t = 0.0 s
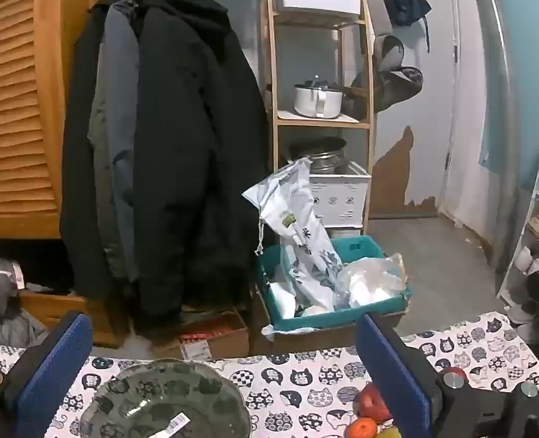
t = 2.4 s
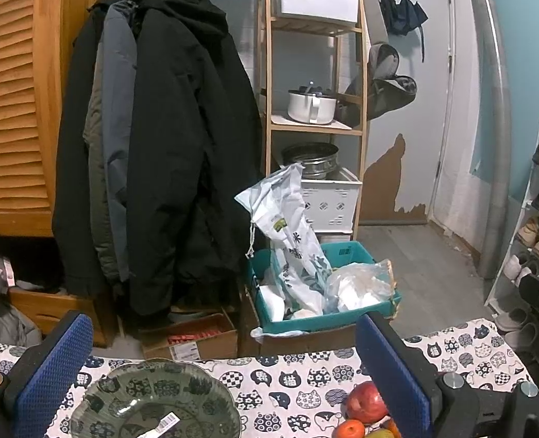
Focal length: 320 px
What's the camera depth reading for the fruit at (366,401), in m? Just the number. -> 0.398
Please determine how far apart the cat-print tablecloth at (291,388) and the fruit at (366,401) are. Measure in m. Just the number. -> 0.130
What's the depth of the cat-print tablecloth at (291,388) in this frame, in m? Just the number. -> 0.469
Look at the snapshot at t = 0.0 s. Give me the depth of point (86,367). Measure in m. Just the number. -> 0.439
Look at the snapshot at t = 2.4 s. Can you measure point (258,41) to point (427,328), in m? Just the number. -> 1.276
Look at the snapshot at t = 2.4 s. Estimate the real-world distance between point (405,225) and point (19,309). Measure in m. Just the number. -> 2.128
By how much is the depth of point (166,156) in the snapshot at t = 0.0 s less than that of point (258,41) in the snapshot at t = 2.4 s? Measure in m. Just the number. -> 0.408
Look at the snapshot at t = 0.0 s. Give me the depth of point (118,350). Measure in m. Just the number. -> 0.900
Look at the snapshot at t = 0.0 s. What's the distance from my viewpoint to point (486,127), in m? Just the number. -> 1.519
